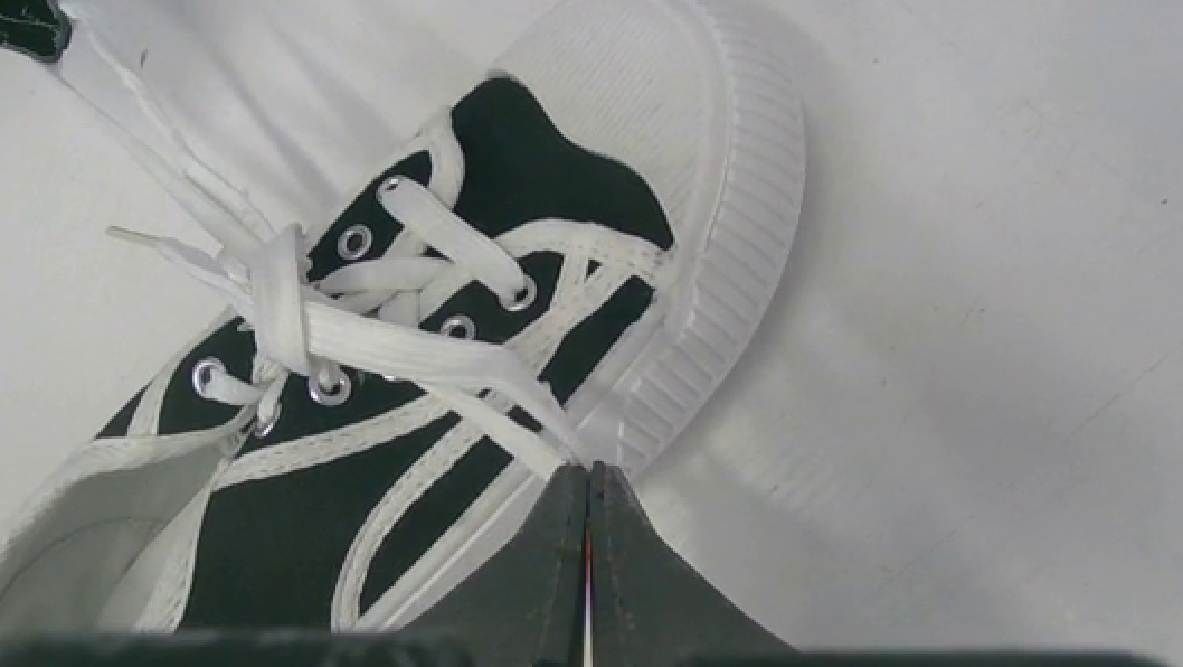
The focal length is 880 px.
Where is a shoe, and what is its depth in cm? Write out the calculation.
Location: (537, 294)
Endpoints: (36, 498), (803, 176)
Size in pixels = √((803 − 36)² + (498 − 176)²) = 832 px
Physical size ≈ 18.0 cm
Depth = focal length × physical size ÷ size in pixels = 880 × 18.0 ÷ 832 = 19.0 cm
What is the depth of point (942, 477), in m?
0.198
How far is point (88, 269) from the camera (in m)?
0.285
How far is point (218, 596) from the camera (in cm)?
17.6
